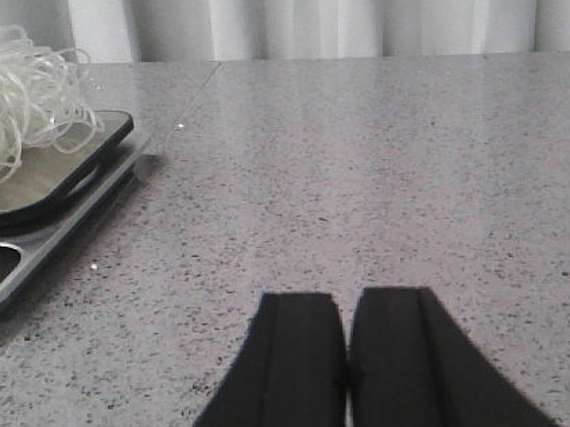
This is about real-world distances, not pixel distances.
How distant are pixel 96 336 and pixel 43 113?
0.150m

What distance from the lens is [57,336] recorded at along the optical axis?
289 millimetres

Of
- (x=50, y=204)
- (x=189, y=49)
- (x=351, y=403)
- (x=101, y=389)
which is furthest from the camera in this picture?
(x=189, y=49)

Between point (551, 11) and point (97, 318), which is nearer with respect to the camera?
point (97, 318)

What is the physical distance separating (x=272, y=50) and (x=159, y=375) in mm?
511

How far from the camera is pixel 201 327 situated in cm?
28.5

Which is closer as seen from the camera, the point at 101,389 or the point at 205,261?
the point at 101,389

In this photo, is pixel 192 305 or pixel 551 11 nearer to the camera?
pixel 192 305

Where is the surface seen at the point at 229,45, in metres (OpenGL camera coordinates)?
(-0.059, 0.179, -0.698)

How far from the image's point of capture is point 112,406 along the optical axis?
0.815ft

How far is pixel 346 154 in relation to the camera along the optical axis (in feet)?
1.457

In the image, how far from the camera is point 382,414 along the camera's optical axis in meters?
0.081

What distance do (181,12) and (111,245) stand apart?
1.427 feet

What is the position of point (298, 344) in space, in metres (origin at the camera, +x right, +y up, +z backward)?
(0.002, -0.018, -0.093)

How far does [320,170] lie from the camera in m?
0.422

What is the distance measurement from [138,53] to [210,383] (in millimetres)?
564

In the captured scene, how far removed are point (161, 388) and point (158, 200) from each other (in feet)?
0.537

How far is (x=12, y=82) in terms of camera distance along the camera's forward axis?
36.5cm

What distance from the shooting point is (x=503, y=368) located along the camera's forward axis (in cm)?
24.8

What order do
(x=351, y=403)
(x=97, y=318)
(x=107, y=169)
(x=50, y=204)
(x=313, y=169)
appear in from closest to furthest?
(x=351, y=403), (x=97, y=318), (x=50, y=204), (x=107, y=169), (x=313, y=169)

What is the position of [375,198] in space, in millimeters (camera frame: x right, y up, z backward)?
(52, 8, -381)

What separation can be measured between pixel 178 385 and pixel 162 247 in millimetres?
107

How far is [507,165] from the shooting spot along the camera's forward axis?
41.1 centimetres
